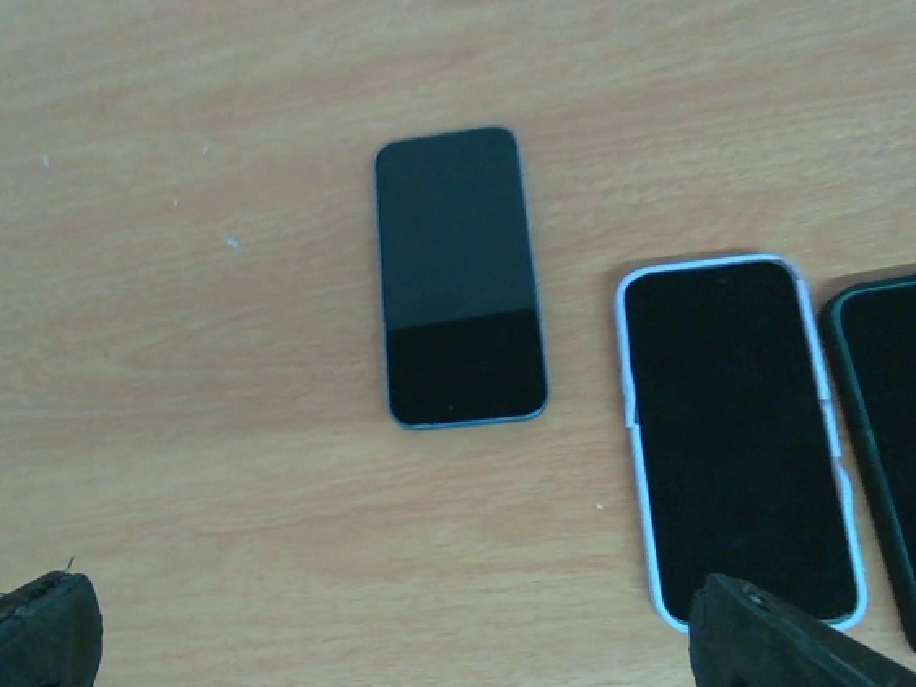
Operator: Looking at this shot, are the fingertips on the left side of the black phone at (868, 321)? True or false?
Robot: True
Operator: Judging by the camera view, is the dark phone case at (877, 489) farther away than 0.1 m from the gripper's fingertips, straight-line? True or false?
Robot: True
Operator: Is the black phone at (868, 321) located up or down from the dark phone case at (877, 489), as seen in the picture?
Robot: up
